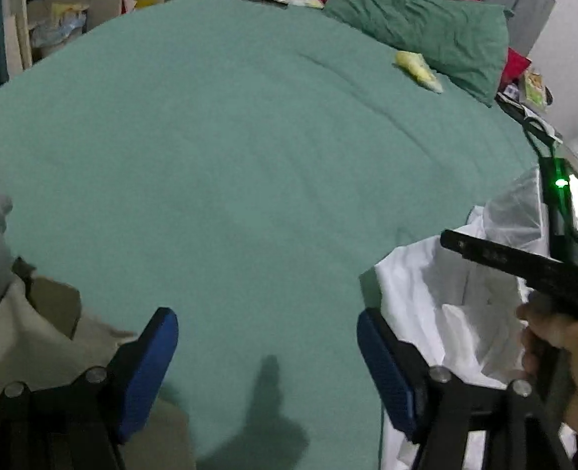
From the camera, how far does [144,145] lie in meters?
0.246

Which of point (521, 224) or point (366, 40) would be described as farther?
point (366, 40)

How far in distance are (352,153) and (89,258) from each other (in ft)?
0.917

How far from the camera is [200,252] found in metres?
0.206

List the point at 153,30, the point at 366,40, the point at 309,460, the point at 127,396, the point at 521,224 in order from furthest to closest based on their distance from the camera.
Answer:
1. the point at 366,40
2. the point at 153,30
3. the point at 521,224
4. the point at 309,460
5. the point at 127,396

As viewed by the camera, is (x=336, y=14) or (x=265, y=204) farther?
(x=336, y=14)

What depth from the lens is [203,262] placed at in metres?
0.203

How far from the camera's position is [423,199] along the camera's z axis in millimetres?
328

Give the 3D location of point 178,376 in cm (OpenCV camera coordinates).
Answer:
(-6.2, 8.2, 15.6)

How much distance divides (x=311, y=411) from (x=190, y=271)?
0.120 m

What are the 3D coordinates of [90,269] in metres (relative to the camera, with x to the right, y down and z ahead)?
(-0.130, 0.023, 0.170)

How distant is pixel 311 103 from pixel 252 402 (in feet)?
1.128

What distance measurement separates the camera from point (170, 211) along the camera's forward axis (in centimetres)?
21.7

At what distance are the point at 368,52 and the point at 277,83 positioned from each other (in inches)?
15.60

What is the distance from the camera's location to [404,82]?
0.563m

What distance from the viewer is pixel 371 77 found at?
0.508m

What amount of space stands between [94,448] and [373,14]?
3.458 feet

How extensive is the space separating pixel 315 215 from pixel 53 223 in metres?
0.211

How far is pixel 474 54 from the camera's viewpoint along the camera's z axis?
26.92 inches

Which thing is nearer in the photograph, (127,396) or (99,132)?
(127,396)

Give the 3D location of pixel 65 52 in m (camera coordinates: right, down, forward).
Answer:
(-0.321, -0.267, 0.298)

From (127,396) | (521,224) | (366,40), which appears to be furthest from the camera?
(366,40)

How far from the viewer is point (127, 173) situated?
0.733ft
